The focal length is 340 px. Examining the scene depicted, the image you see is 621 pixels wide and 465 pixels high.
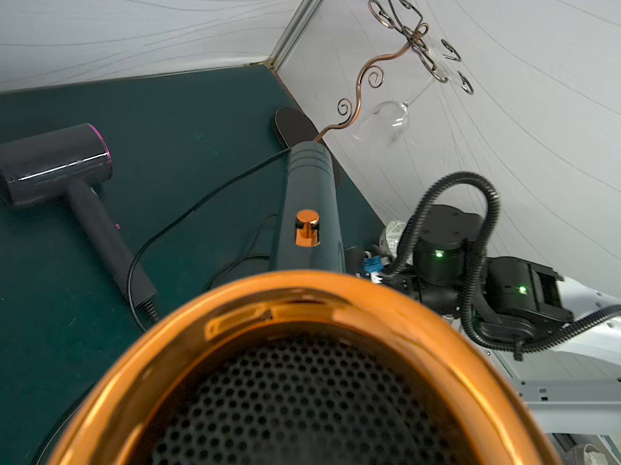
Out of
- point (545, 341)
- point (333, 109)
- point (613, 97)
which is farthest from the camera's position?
point (333, 109)

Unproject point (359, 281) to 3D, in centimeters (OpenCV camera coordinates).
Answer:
(1.0, 0.9, 6.9)

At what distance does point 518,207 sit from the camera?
2.282ft

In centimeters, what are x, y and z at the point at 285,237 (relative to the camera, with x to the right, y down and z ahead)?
(-0.8, 0.1, 10.1)

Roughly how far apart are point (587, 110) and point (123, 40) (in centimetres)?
78.1

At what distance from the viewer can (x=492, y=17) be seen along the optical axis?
585 mm

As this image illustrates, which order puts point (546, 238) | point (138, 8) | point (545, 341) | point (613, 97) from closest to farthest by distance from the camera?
1. point (545, 341)
2. point (138, 8)
3. point (613, 97)
4. point (546, 238)

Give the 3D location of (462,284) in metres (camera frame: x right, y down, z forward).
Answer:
(0.153, 0.047, 0.352)

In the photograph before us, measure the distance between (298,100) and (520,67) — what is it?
0.506 m

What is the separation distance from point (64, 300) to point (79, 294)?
0.61 inches

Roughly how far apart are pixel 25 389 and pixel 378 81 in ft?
2.088

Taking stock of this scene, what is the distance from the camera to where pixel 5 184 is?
35.3cm

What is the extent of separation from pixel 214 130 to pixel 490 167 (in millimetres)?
560

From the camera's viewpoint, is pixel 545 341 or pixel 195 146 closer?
pixel 545 341

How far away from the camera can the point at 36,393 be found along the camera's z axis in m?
0.353

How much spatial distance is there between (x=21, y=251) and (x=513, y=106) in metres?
0.796

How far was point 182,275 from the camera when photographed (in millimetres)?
488

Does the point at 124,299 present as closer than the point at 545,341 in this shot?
No

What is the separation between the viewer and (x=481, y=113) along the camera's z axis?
661 mm

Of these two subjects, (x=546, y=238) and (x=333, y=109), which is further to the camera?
(x=333, y=109)

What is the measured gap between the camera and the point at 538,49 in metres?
0.570

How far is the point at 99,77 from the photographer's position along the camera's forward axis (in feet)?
1.752

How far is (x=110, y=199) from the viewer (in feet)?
1.540
